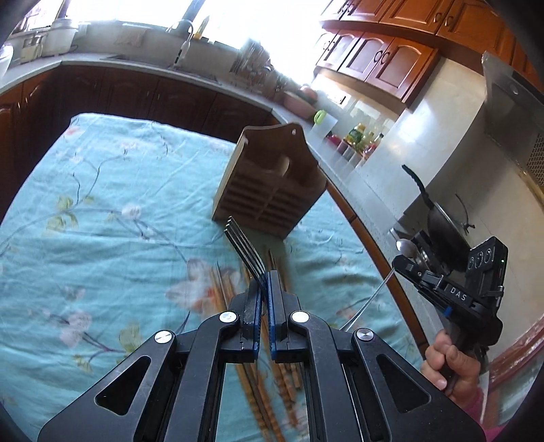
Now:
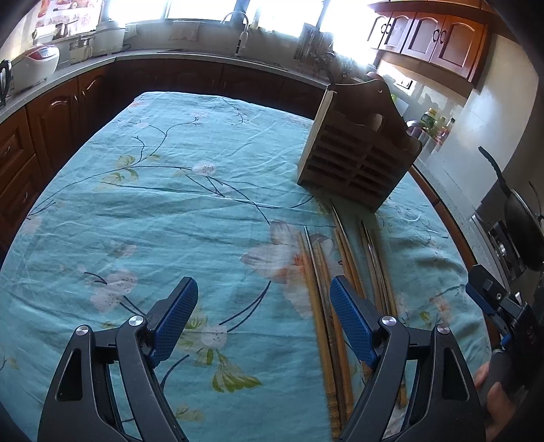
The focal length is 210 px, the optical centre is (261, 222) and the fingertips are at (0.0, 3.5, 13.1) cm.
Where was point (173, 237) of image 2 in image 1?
[112, 280]
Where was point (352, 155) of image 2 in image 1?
[260, 196]
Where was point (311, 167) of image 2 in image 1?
[223, 207]
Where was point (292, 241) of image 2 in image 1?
[205, 276]
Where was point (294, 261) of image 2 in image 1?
[207, 294]
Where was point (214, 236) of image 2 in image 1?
[143, 277]
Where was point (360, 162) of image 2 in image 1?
[267, 201]
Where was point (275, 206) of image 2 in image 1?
[191, 245]
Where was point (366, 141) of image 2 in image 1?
[272, 185]
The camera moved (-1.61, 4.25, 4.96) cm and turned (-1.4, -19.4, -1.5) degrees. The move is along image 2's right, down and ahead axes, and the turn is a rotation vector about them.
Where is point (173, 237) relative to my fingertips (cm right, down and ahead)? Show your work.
Same point in image 1: (112, 280)
Lens distortion: too large to triangulate
Estimated depth ≈ 18.1 cm
Right of the camera ≈ -8.1 cm
Down from the camera ≈ 1.4 cm
From the fingertips = (right, down, depth) - fingertips = (-8.1, 1.4, 18.1) - (0.0, 3.5, 13.1) = (-8.1, -2.1, 5.0) cm
Would closing now pinch that exact spot? no
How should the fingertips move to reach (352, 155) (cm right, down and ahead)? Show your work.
Same point in image 1: (260, 196)
Lens distortion: too large to triangulate
Estimated depth ≈ 24.6 cm
Right of the camera ≈ 11.9 cm
Down from the camera ≈ -8.8 cm
From the fingertips = (right, down, depth) - fingertips = (11.9, -8.8, 24.6) - (0.0, 3.5, 13.1) = (11.9, -12.3, 11.5) cm
Would closing now pinch that exact spot? no
